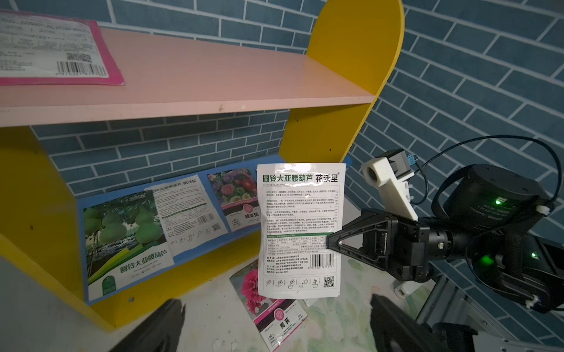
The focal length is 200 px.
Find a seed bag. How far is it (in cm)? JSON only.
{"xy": [300, 228], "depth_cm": 24.7}
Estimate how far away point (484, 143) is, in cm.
49.6
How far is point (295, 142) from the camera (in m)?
0.561
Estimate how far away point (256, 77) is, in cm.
27.3
